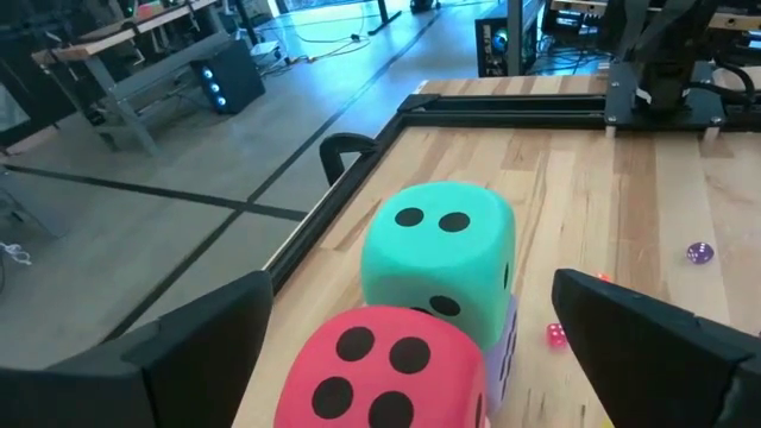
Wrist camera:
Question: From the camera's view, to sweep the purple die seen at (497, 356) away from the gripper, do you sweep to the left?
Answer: no

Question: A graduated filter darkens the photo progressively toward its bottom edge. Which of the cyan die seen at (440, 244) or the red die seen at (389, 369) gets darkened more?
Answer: the red die

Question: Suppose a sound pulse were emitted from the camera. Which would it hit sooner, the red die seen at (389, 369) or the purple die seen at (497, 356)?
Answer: the red die

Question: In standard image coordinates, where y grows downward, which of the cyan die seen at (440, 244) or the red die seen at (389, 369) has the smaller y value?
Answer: the cyan die

